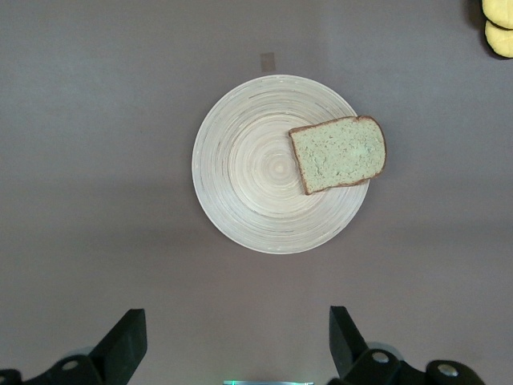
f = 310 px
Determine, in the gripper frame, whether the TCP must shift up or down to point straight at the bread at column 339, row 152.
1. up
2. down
1
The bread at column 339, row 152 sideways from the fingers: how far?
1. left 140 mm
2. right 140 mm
2
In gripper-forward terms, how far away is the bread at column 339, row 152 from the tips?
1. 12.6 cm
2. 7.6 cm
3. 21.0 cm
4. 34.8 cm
4
